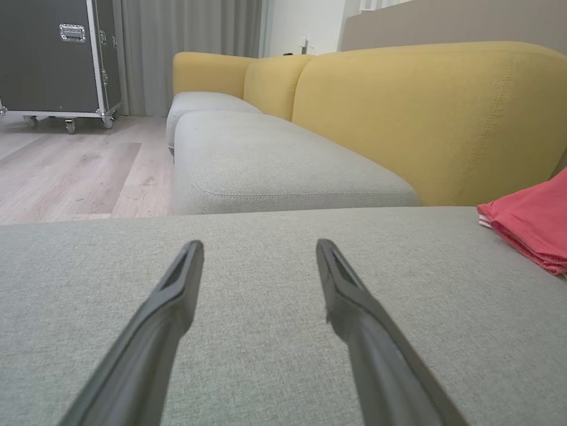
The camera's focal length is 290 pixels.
In this image, the depth of point <454, 265> is roughly 30.7 centimetres.
The estimated depth of point <56, 152> from the camera is 165.4 centimetres.
The camera sees point <209, 373> at a depth of 15.9 centimetres.
The vector from point <32, 216> to point <430, 23> has a length of 164.9 centimetres.
Point <430, 23> is at a depth of 114.0 centimetres.
Point <111, 80> is at a depth of 240.2 centimetres.
